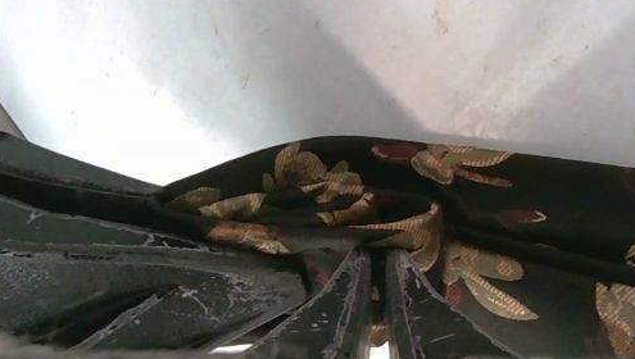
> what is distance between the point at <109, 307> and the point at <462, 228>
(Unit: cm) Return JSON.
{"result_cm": 8.8}
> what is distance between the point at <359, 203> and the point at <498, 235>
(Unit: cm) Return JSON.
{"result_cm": 3.8}
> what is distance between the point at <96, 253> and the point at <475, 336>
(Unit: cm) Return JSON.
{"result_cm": 8.1}
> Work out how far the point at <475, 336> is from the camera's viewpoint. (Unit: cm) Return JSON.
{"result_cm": 8.3}
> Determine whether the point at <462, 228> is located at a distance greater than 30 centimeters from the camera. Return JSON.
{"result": false}
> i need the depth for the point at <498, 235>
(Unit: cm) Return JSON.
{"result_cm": 13.7}
